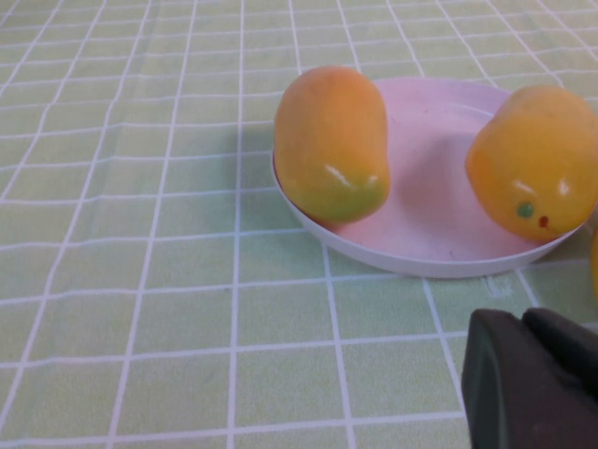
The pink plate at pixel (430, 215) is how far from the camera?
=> 0.324 metres
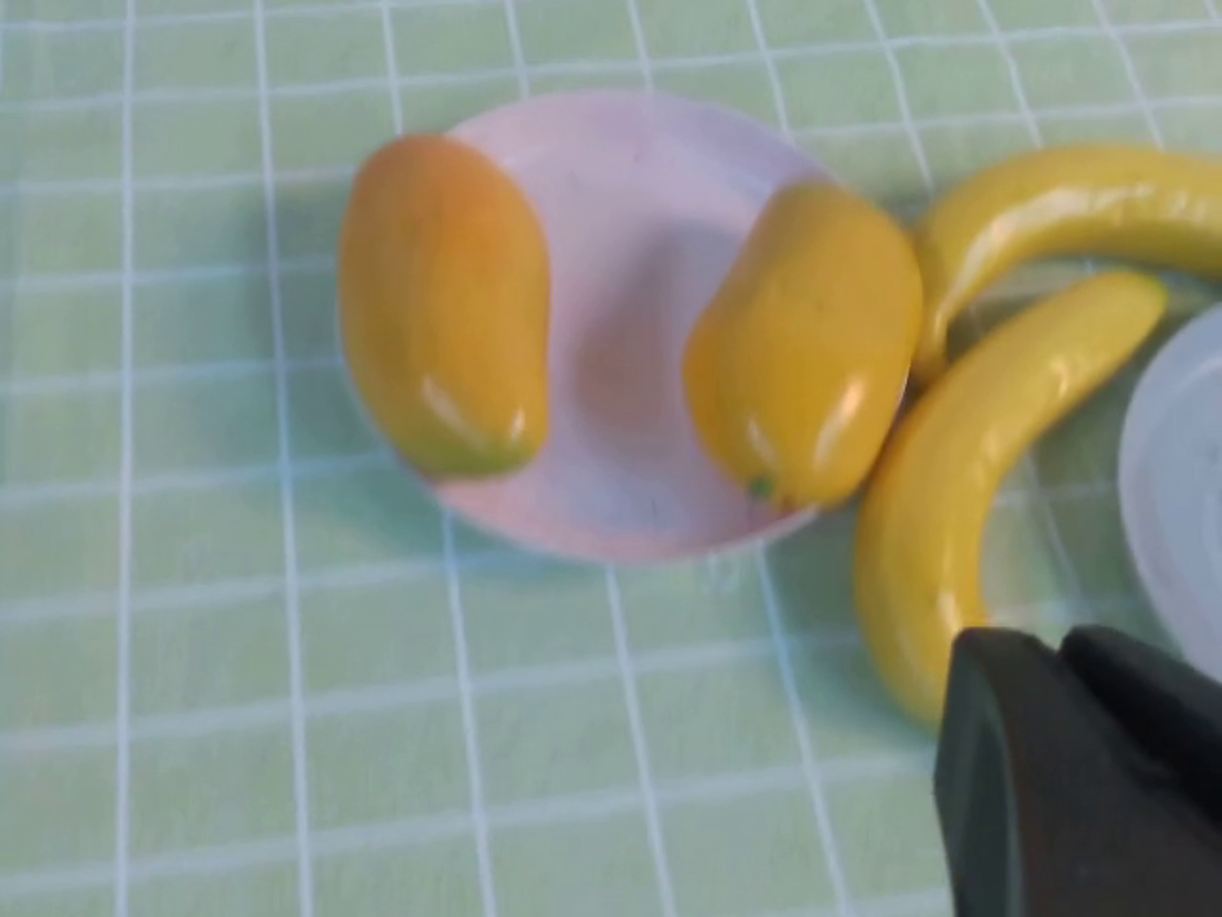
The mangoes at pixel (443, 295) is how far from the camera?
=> 0.328 metres
